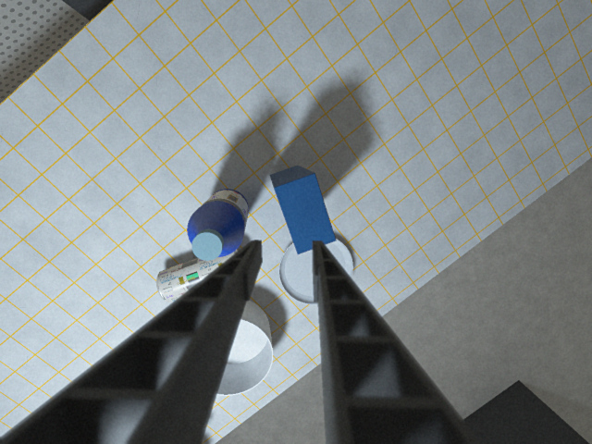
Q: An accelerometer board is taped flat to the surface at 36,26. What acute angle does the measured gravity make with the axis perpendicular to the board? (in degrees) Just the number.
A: 90
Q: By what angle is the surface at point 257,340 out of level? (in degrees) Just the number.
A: 0
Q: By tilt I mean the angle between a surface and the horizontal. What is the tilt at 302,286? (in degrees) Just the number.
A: 0
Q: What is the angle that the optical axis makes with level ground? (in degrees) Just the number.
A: 75
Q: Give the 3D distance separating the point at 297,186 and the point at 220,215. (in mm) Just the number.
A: 93
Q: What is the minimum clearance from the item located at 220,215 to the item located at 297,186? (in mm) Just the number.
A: 49
